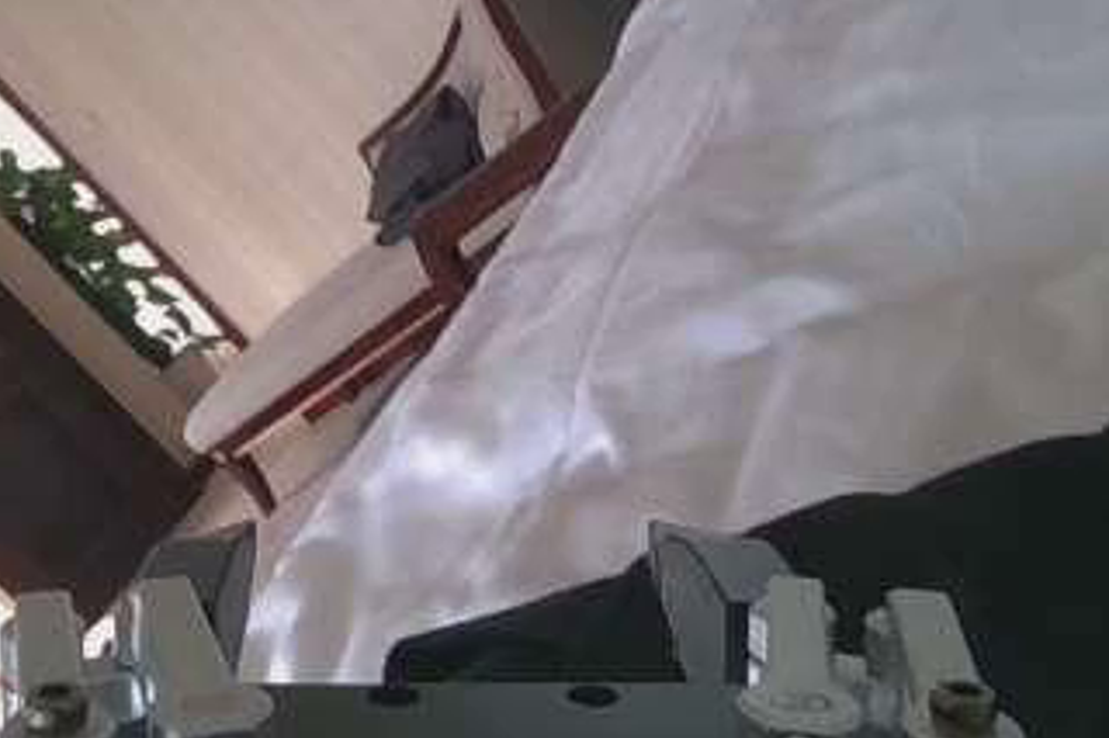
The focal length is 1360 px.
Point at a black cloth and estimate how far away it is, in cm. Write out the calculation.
Position in the image: (428, 157)
Opposite edges: (368, 215), (471, 112)
Span in the image = √((471 − 368)² + (215 − 112)²) = 146 px
Actual span ≈ 40.4 cm
Depth = focal length × actual span / span in the image = 1360 × 40.4 / 146 = 376.3 cm
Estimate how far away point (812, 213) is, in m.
0.558
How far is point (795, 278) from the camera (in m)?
0.522
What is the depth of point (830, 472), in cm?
38.8
